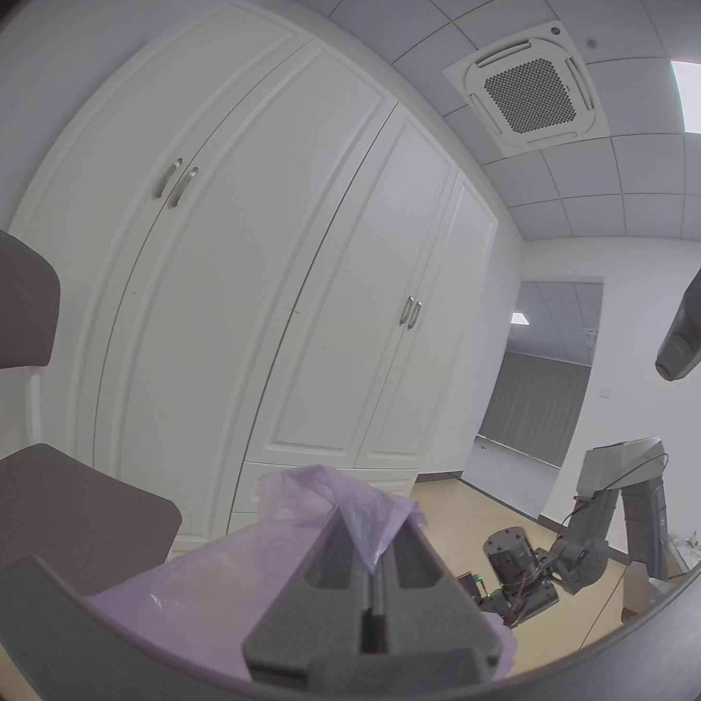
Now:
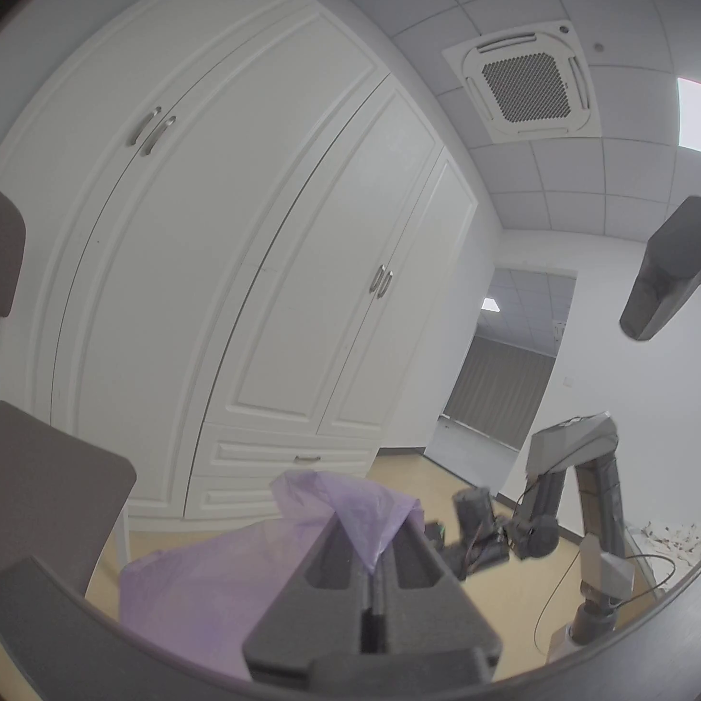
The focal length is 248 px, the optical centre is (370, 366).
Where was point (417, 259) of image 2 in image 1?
[445, 286]
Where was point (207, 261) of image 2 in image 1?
[240, 307]
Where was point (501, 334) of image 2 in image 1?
[532, 347]
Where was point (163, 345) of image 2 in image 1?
[202, 390]
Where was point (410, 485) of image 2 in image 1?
[448, 511]
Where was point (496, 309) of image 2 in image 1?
[525, 322]
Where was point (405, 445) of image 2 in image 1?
[442, 470]
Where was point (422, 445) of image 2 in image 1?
[458, 469]
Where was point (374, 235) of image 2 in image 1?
[401, 267]
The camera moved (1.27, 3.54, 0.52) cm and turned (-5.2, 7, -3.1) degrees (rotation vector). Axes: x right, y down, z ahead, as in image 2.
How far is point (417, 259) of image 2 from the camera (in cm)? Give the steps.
In image 1: (445, 286)
Lens distortion: small
With the camera's turn undone = (445, 286) rotated by (5.2, -7, 3.1) degrees = (420, 267)
Parallax in y = 267 − 259 = 8 px, too small to triangulate
Estimated depth ≈ 95.0 cm
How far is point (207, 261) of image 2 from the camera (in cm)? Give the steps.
In image 1: (240, 307)
Lens distortion: too large to triangulate
Estimated depth ≈ 48.8 cm
